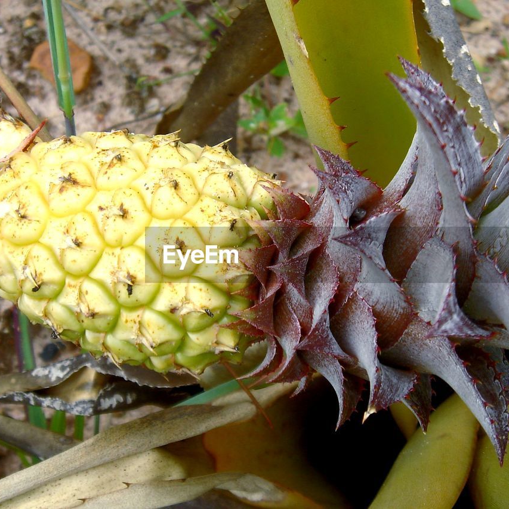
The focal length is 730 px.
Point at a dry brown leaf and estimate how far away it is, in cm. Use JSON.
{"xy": [76, 60], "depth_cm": 42.2}
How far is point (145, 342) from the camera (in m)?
0.230
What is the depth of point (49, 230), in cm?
22.6
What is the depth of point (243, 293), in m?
0.233
